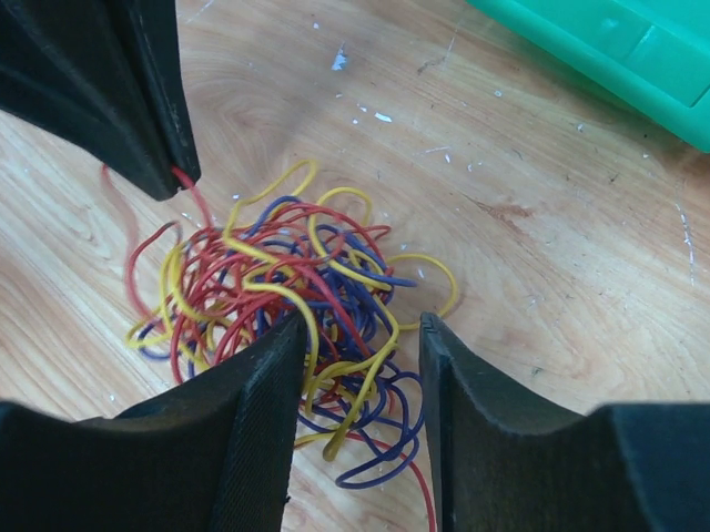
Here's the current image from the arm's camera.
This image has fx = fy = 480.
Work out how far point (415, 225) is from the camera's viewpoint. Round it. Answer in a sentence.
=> The photo places point (415, 225) at a depth of 20 centimeters.
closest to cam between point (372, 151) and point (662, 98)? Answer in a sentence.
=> Of point (662, 98) and point (372, 151), the one nearer the lens is point (662, 98).
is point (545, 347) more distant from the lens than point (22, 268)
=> No.
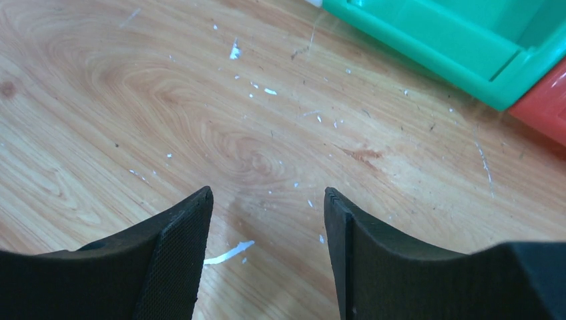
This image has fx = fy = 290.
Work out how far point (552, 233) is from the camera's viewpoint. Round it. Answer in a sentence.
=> The photo places point (552, 233) at a depth of 15 centimeters.
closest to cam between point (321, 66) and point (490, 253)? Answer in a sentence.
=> Of point (490, 253) and point (321, 66), the one nearer the lens is point (490, 253).
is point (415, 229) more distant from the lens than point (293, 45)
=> No.
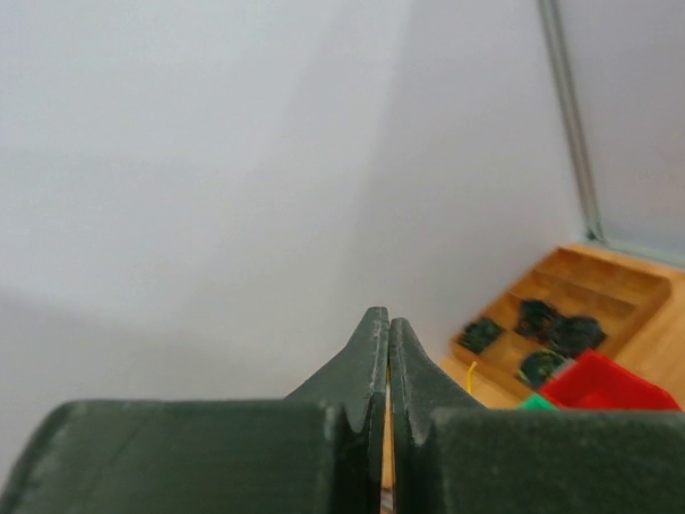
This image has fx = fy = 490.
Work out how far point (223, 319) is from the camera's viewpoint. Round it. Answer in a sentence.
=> The photo places point (223, 319) at a depth of 76 centimeters.
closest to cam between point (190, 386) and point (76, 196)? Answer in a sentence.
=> Of point (76, 196) and point (190, 386), the one nearer the lens is point (76, 196).
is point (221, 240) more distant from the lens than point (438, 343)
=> No.
